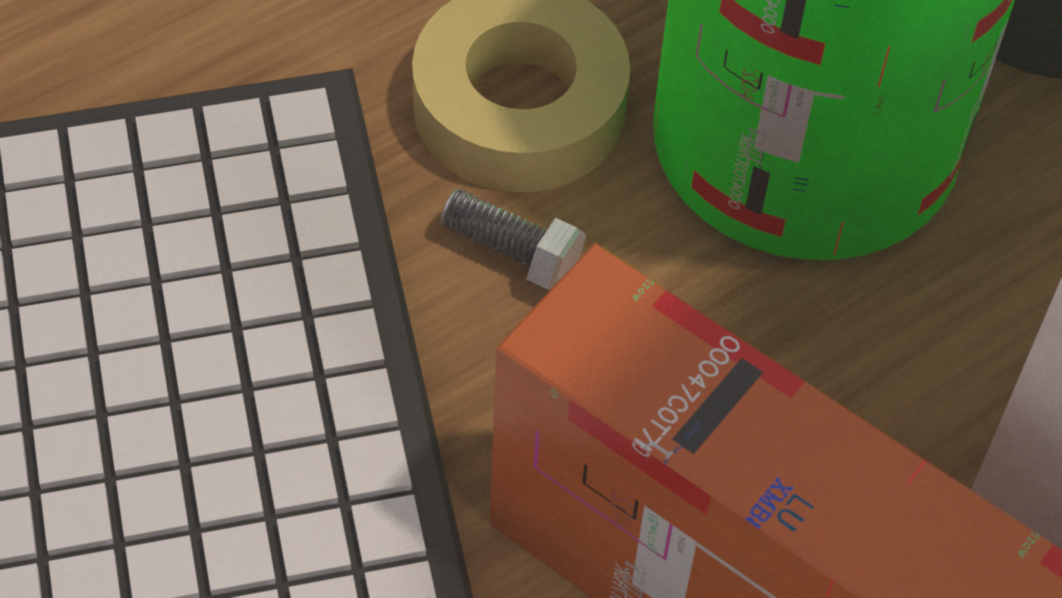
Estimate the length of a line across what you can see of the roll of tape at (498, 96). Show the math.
Physical span: about 6.1 cm
Edges: (413, 96), (626, 96)
Span in the image = 626 - 413 = 213 px
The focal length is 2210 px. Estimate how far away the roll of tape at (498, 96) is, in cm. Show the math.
Distance from the camera = focal length * physical span / span in the image = 2210 * 6.1 / 213 = 63.3 cm
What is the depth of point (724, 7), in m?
0.550
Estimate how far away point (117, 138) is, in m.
0.617
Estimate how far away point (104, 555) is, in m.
0.548
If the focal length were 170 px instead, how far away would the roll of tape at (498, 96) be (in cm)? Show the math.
Distance from the camera = focal length * physical span / span in the image = 170 * 6.1 / 213 = 4.9 cm
